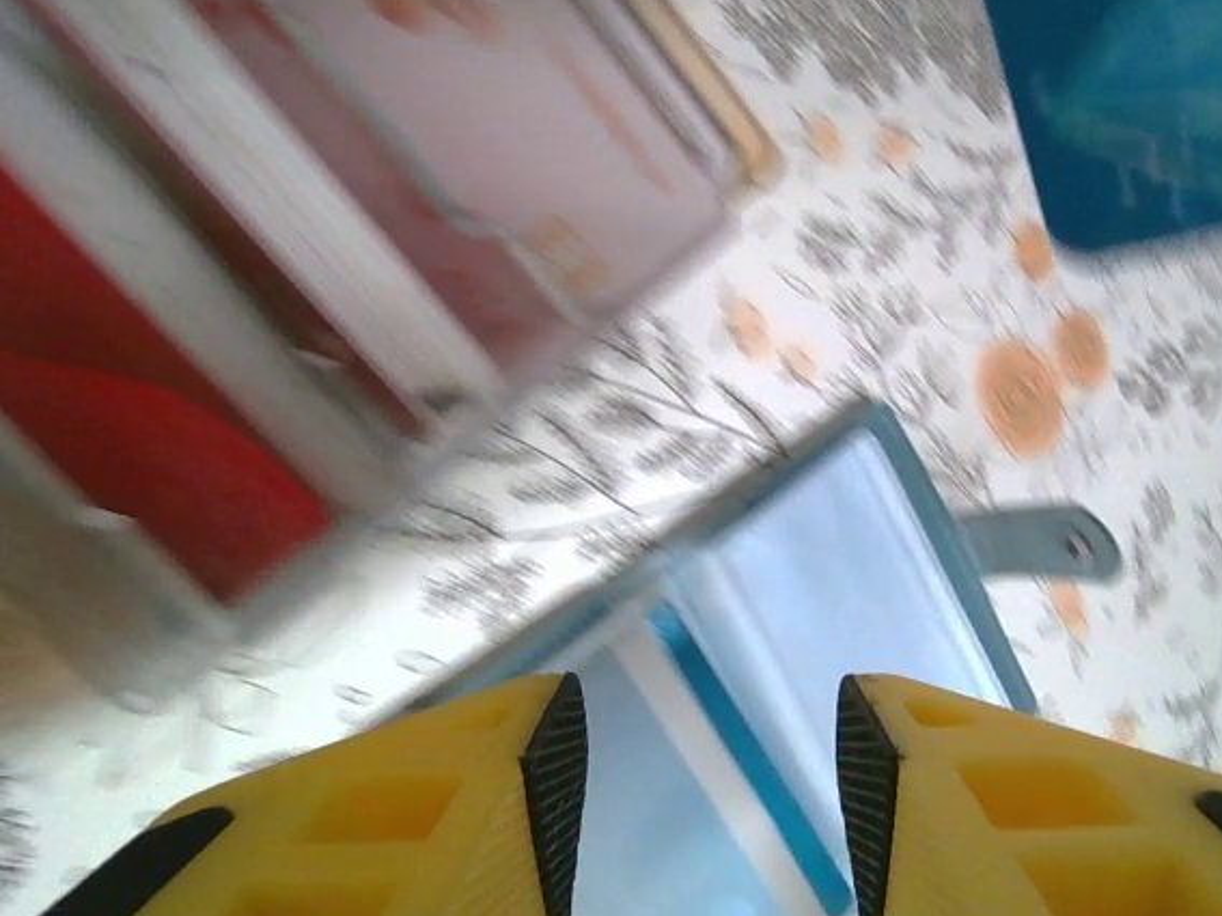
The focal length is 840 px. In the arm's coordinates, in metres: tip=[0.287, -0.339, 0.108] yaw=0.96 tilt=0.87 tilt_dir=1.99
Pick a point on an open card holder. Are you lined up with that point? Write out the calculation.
Open card holder: pixel (841, 641)
Going straight down, the gripper lands at: (476, 676)
Gap right in the image ≈ 0.094 m
Gap up in the image ≈ 0.006 m
Image right, in the arm's axes = (cos(yaw), sin(yaw)) = (cos(0.96), sin(0.96)) = (0.574, 0.819)
Image up, in the arm's axes = (-sin(yaw), cos(yaw)) = (-0.819, 0.574)
Move = gap right × image right + gap up × image up = 0.094 × (0.574, 0.819) + 0.006 × (-0.819, 0.574) = (0.049, 0.080) m
Target = tip + move = (0.287, -0.339) + (0.049, 0.080) = (0.336, -0.259) m
Length of the move = √(0.049² + 0.080²) = 0.094 m
Lined up (within 0.02 m)? 0.094 ≥ 0.02, so no
